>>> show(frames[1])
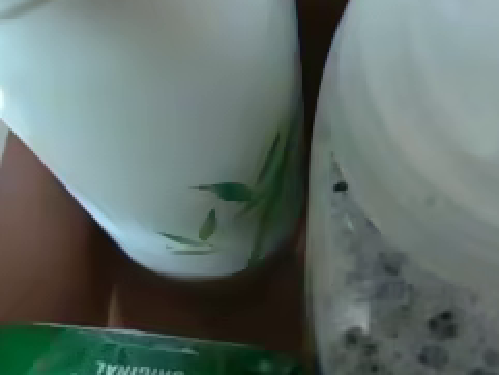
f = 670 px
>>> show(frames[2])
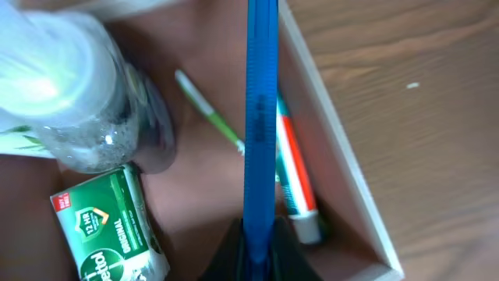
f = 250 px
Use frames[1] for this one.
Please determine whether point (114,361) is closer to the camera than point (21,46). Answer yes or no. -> No.
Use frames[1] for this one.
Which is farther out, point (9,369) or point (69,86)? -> Point (9,369).
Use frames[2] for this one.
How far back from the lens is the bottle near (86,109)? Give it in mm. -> 101 millimetres.
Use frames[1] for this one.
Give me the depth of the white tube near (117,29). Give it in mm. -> 59 millimetres.
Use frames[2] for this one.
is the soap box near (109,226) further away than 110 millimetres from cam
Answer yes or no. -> Yes.
